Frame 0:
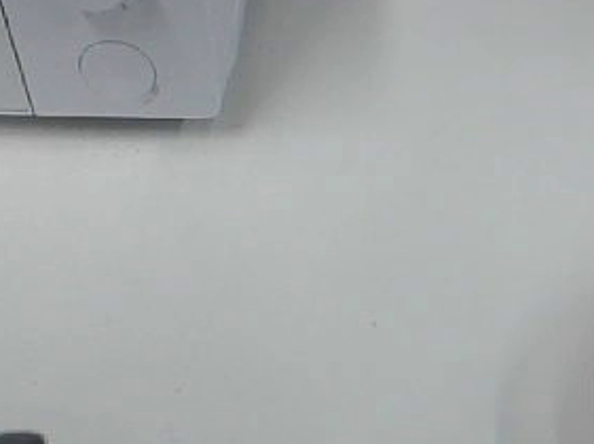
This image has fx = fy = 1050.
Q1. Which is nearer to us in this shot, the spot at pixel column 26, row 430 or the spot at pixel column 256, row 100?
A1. spot at pixel column 26, row 430

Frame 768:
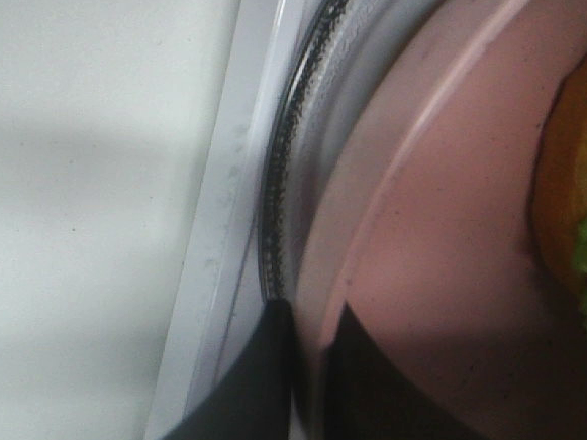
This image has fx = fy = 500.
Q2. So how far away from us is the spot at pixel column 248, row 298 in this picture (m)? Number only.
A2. 0.165

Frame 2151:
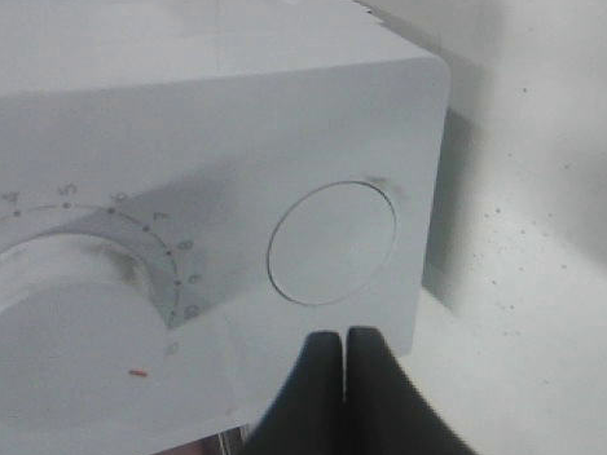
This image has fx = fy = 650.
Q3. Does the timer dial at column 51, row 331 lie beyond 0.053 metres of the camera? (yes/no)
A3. yes

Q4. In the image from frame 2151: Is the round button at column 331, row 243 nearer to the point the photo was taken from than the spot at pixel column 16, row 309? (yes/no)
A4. no

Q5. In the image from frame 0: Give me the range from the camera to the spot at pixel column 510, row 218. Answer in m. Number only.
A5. 0.481

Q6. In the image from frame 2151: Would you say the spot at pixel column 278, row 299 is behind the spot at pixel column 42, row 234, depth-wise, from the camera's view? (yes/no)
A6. yes

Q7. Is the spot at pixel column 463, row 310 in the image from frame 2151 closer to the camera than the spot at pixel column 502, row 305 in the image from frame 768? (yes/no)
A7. no

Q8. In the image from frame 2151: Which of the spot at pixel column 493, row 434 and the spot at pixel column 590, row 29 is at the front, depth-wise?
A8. spot at pixel column 590, row 29

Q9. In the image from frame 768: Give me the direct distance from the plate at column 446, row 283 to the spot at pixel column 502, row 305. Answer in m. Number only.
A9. 0.023

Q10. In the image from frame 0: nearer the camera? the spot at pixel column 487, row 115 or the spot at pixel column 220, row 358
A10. spot at pixel column 220, row 358

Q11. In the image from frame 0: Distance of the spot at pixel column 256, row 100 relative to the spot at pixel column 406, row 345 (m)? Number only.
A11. 0.180

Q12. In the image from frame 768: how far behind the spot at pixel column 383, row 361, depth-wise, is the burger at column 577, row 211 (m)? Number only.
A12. 0.041

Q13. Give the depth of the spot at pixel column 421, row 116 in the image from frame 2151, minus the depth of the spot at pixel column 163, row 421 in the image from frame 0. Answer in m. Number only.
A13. -0.270

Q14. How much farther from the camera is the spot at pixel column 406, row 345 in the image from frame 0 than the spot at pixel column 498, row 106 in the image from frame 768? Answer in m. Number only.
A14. 0.314

